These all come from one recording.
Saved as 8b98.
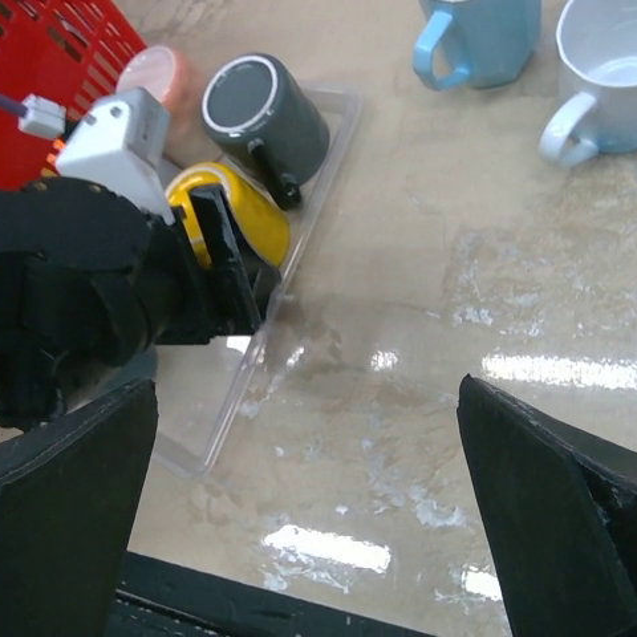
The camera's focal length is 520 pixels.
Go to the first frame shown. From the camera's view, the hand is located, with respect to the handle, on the left.
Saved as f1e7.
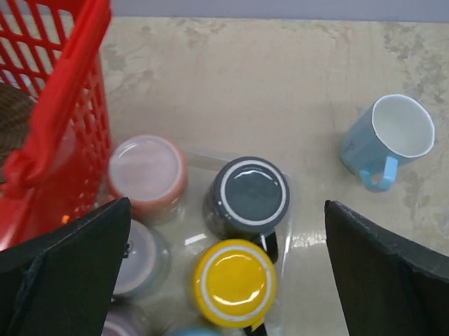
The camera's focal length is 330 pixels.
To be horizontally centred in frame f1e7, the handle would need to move left.
